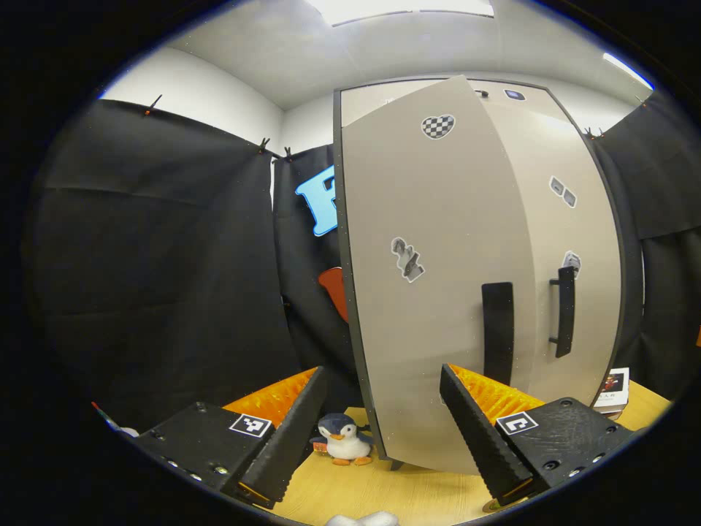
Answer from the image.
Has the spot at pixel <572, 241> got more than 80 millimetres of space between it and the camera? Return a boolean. true
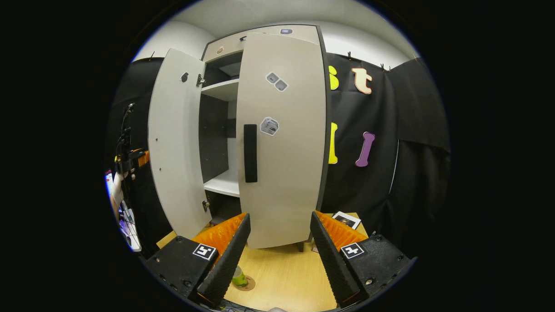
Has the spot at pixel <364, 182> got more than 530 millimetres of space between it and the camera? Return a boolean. true
